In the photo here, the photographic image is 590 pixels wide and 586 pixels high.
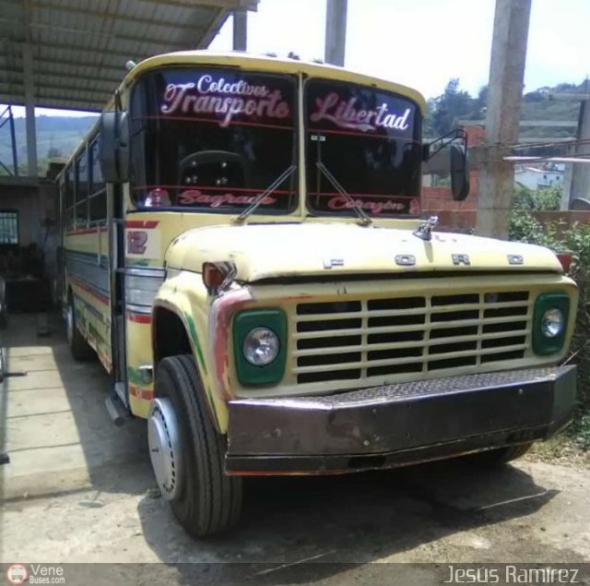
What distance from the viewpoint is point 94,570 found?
307cm

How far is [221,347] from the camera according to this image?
9.00ft

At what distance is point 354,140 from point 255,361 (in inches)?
83.5

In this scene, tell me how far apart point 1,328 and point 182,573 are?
7965 millimetres

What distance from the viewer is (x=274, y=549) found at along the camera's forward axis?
10.7 ft

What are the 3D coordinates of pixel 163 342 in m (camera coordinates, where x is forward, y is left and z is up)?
(3.87, 0.80, -0.30)

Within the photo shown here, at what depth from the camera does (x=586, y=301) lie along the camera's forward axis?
17.0 ft

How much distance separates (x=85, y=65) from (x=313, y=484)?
1271 centimetres

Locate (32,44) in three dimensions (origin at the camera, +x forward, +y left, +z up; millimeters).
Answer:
(12867, 5323, 5033)

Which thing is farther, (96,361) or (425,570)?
(96,361)

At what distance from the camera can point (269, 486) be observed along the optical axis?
4.02 meters

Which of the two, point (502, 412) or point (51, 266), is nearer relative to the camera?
point (502, 412)

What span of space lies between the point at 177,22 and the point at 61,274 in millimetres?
5186

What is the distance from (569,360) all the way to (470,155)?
6.59 ft

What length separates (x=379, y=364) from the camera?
3.08 m

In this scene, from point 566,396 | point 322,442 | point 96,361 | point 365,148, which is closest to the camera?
point 322,442

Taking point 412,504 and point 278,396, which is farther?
point 412,504

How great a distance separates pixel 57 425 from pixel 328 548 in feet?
9.85

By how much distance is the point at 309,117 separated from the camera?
4.18 metres

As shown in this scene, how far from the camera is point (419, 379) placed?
3191 mm

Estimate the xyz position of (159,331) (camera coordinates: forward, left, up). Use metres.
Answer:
(3.83, 0.82, -0.23)

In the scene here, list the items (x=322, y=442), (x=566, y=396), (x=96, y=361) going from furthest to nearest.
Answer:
(x=96, y=361)
(x=566, y=396)
(x=322, y=442)

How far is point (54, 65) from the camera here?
563 inches
